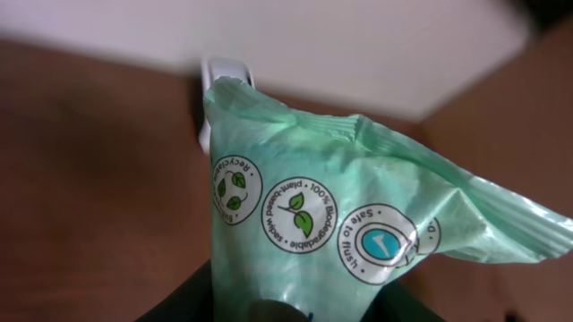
Input: Distance from the point at <480, 292> to the point at <270, 207>? Measure in cm. No need to be exact. Write numbers in words.
Output: eighty-six centimetres
Input: Checking: how far is the point at <61, 21> from my camera right now? Measure in cm. No need to be exact. Write numbers in words.
Output: thirty-nine centimetres
Input: Of the point at <85, 114> and the point at <270, 207>, which lies nearer to the camera?
Output: the point at <270, 207>
Input: Work out whether the point at <311, 261> or the point at <480, 292> is the more distant one.
Output: the point at <480, 292>
Input: How far away from the viewer does the point at <454, 92> sit? Measure in cm. No need to be exact. Write numbers in words.
Output: ninety-one centimetres
Input: Let me know the depth of the point at <5, 113>. Measure in cm. No need to be exact. Write numbers in words.
Output: thirty-three centimetres
